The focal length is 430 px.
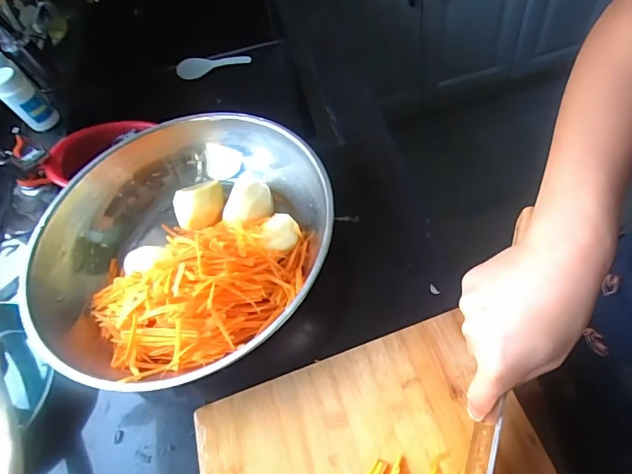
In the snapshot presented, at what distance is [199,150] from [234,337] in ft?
0.796

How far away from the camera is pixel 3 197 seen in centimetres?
64.1

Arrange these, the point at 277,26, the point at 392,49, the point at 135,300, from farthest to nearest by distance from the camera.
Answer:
the point at 392,49, the point at 277,26, the point at 135,300

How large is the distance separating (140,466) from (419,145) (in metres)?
1.370

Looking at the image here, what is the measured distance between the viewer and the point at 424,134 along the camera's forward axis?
1529mm

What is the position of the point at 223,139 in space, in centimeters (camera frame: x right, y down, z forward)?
(-11.1, -12.3, 53.7)

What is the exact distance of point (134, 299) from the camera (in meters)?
0.445

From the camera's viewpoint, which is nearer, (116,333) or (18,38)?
(116,333)

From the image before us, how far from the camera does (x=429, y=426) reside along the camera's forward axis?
378 mm

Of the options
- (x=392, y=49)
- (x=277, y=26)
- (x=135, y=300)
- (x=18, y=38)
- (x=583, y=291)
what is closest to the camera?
(x=583, y=291)

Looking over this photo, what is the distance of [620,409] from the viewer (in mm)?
458

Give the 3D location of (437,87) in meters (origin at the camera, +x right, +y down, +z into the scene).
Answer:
(0.415, -0.510, 1.367)

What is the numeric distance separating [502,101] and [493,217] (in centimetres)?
55.9

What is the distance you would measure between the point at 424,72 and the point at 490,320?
1.214 m

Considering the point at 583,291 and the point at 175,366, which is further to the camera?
the point at 175,366

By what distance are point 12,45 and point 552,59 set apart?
1515 millimetres

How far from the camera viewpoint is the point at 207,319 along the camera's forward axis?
42.0 centimetres

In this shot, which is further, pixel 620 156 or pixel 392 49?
pixel 392 49

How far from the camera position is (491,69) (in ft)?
4.471

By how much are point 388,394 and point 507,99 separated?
143.1 centimetres

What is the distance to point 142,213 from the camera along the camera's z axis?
20.90 inches

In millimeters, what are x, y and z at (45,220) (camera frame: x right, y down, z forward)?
(-286, -22, 504)

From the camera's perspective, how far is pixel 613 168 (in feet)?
0.836
